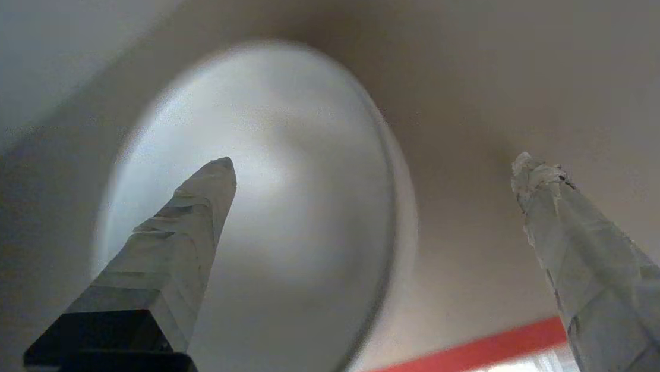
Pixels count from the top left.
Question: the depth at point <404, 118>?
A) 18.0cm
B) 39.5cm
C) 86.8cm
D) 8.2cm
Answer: A

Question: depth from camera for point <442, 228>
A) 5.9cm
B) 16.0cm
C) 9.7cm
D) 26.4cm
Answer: B

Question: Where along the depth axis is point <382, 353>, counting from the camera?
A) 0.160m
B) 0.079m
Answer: A

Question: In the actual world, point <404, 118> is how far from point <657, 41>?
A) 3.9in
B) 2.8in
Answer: A

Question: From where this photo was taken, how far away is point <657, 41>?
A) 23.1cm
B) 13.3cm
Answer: B

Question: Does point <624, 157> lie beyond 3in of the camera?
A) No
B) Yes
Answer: B

